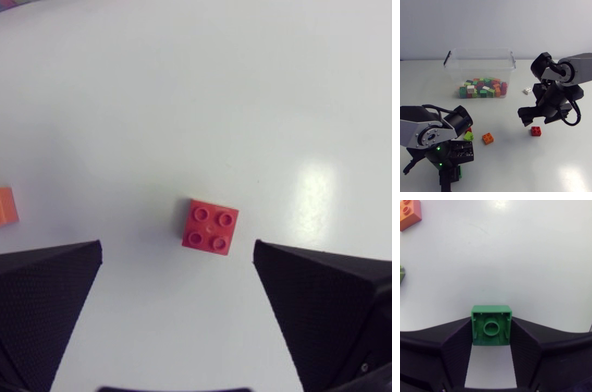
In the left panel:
### Any idea how wide the red brick at 208,227 is (millimeters)? Answer in JSON.
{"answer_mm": 31}

### Guess how far the red brick at 208,227 is from the lens. I need it in millimeters. Answer in JSON.
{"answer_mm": 159}

